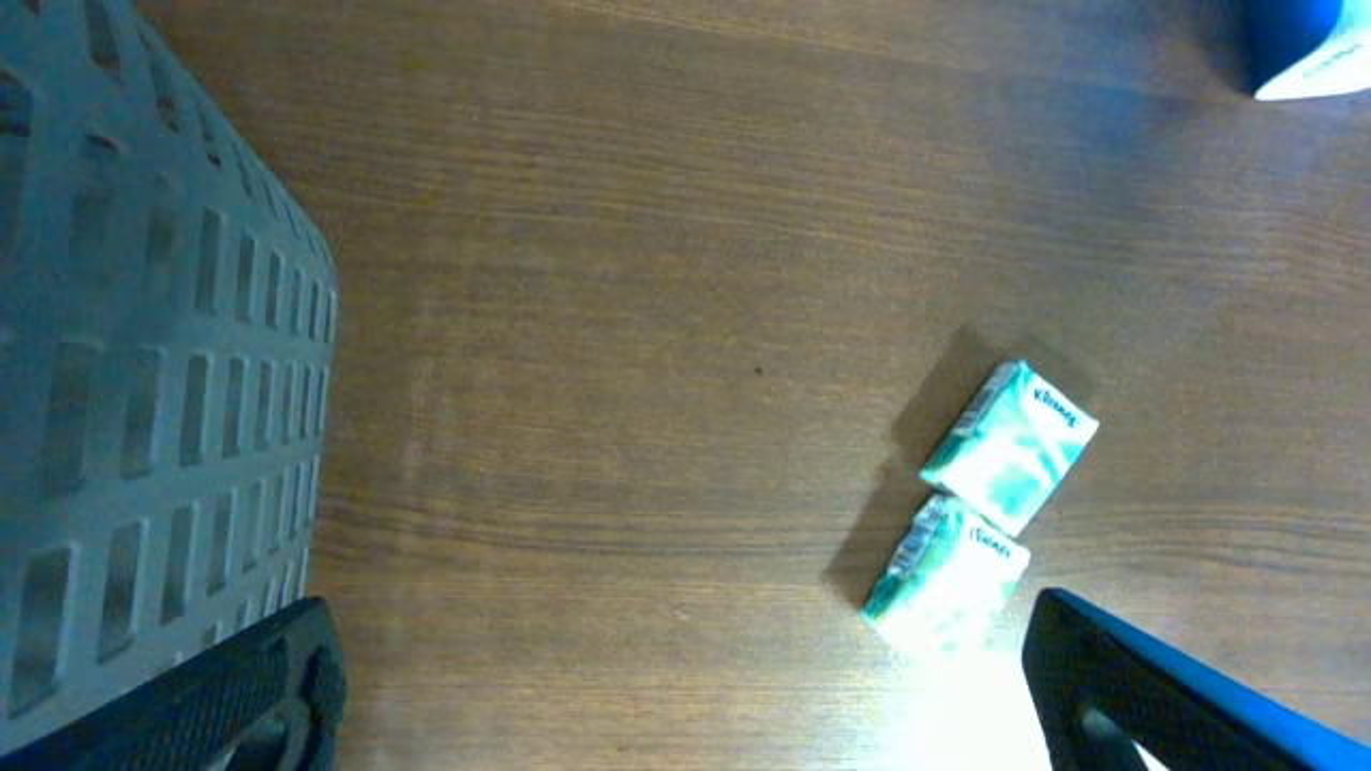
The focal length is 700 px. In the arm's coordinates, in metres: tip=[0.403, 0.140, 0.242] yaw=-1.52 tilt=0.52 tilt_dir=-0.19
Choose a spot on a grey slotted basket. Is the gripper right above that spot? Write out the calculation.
Grey slotted basket: at (168, 279)
Going straight down, the gripper lands at: (617, 478)
Offset right in the picture ≈ -0.104 m
Offset up in the picture ≈ 0.057 m
Picture right, in the arm's axes = (cos(yaw), sin(yaw)) = (cos(-1.52), sin(-1.52)) = (0.051, -0.999)
Picture up, in the arm's axes = (-sin(yaw), cos(yaw)) = (0.999, 0.051)
Move = offset right * picture right + offset up * picture up = -0.104 * (0.051, -0.999) + 0.057 * (0.999, 0.051) = (0.052, 0.107) m
Goal = tip + move = (0.403, 0.140) + (0.052, 0.107) = (0.455, 0.247) m
Distance to move = sqrt(0.052^2 + 0.107^2) = 0.119 m
Lined up (within 0.02 m)? 0.119 >= 0.02, so no
